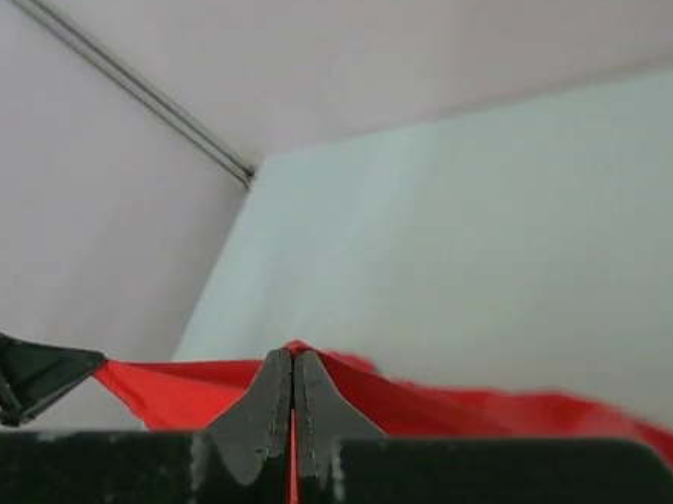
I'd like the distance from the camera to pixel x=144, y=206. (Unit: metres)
0.999 m

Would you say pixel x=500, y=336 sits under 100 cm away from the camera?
yes

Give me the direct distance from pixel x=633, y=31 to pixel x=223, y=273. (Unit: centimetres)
64.7 cm

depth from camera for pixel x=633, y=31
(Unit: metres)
0.612 m

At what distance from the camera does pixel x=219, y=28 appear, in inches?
31.5 in

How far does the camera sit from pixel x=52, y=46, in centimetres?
88.6 cm

